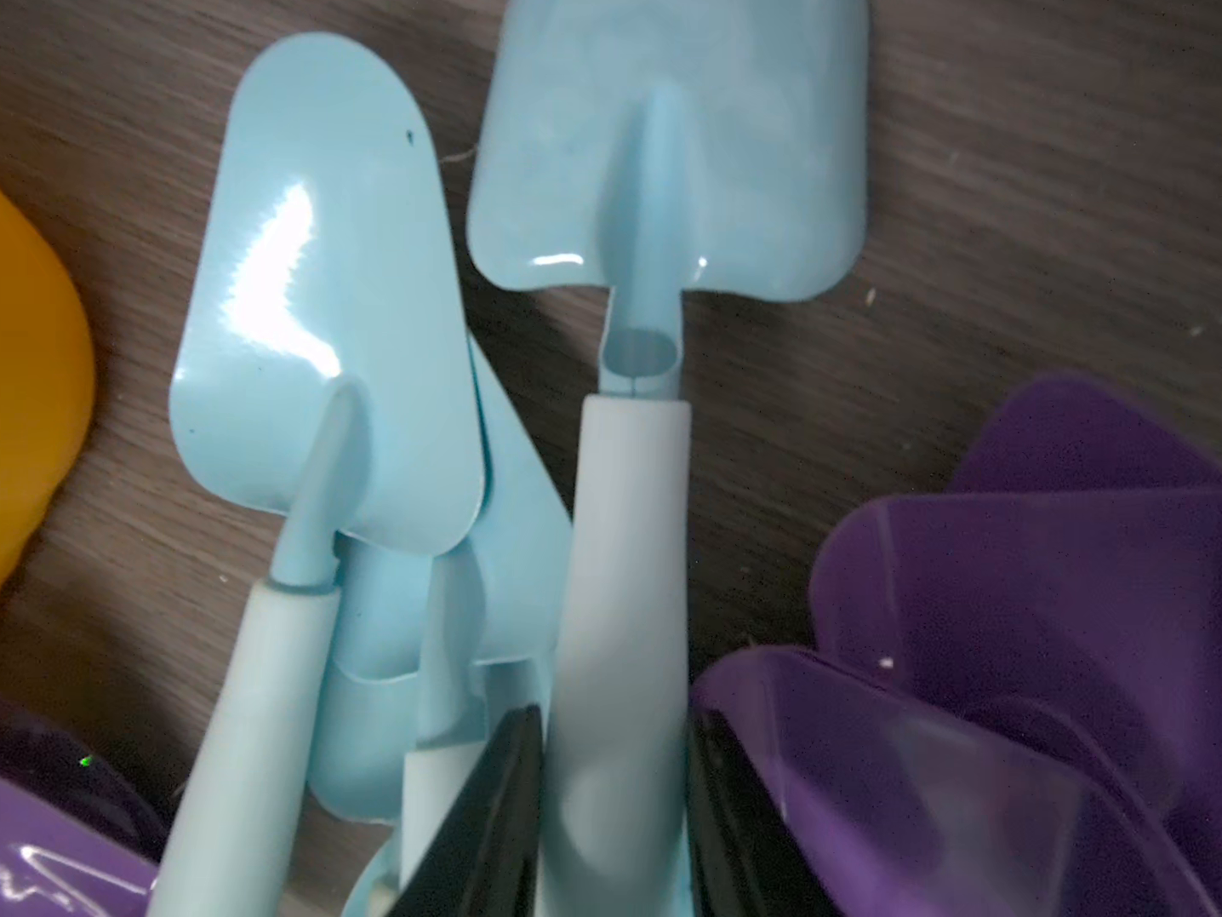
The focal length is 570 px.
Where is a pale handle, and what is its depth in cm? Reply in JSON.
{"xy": [225, 858], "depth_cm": 10.9}
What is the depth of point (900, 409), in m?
0.110
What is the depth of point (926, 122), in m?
0.104
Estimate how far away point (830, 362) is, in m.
0.111
